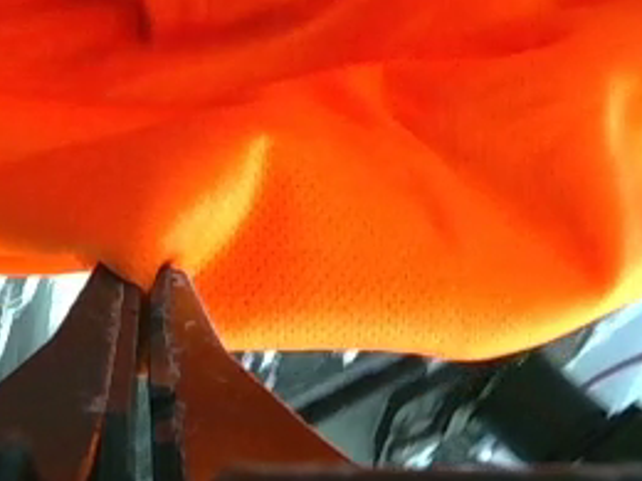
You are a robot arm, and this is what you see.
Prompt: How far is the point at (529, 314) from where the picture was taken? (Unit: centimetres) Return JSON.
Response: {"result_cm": 19.2}

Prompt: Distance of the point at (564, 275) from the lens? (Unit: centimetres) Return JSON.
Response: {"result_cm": 19.7}

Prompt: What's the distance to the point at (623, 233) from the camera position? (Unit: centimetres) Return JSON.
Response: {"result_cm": 20.0}

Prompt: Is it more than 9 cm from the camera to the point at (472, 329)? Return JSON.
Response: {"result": true}

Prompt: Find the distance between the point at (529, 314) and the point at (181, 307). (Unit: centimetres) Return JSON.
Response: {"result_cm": 9.3}

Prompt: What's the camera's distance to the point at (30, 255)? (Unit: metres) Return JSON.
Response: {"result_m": 0.155}

